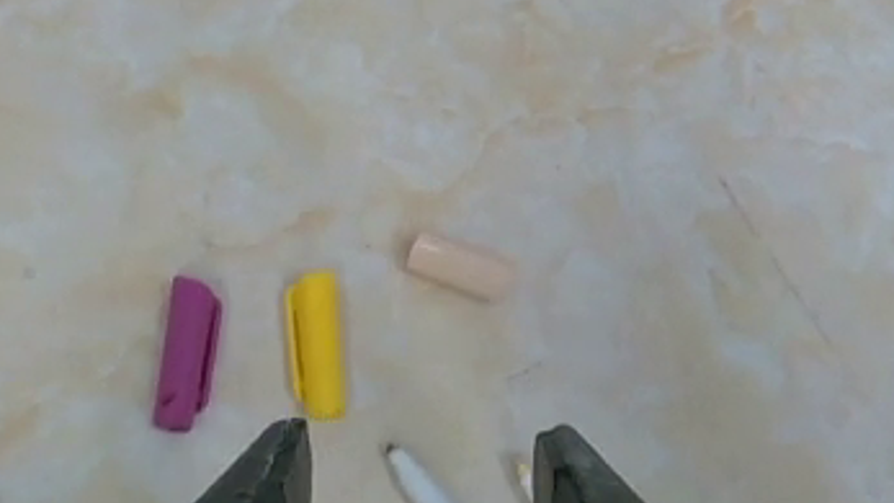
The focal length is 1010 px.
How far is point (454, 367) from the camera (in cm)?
29.7
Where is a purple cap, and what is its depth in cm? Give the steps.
Position in the image: (191, 305)
Edges: (178, 432), (199, 281)
Size in pixels = sqrt((199 - 178)^2 + (432 - 281)^2) = 152 px
True size: about 4.2 cm
Depth = focal length * true size / size in pixels = 1010 * 4.2 / 152 = 27.9 cm
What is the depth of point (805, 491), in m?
0.31
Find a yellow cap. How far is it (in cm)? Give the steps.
Position in the image: (313, 295)
Edges: (310, 275), (321, 419)
Size in pixels = sqrt((321 - 310)^2 + (419 - 275)^2) = 144 px
True size: about 4.1 cm
Depth = focal length * true size / size in pixels = 1010 * 4.1 / 144 = 28.8 cm
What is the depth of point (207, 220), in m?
0.29
